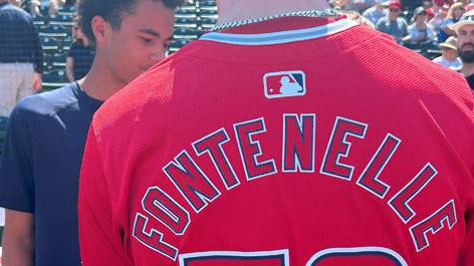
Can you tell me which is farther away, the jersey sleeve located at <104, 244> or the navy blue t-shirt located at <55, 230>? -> The farther one is the navy blue t-shirt.
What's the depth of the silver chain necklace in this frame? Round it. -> Approximately 1.5 meters.
